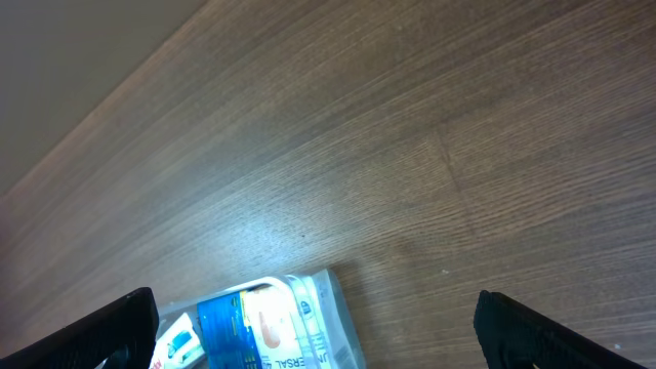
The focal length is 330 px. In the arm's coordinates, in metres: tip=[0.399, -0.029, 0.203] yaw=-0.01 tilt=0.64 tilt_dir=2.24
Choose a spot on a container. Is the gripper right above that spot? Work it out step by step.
Container: at (343, 328)
Where the gripper would land: (432, 236)
Gap right in the picture ≈ -0.077 m
Gap up in the picture ≈ -0.087 m
Picture right, in the arm's axes = (cos(yaw), sin(yaw)) = (cos(-0.01), sin(-0.01)) = (1.000, -0.010)
Picture up, in the arm's axes = (-sin(yaw), cos(yaw)) = (0.010, 1.000)
Move = gap right · picture right + gap up · picture up = -0.077 · (1.000, -0.010) + (-0.087) · (0.010, 1.000) = (-0.078, -0.086) m
Target = tip + move = (0.399, -0.029) + (-0.078, -0.086) = (0.321, -0.115) m
Length of the move = √((-0.078)² + (-0.086)²) = 0.116 m
Lined up (within 0.02 m)? 0.116 ≥ 0.02, so no
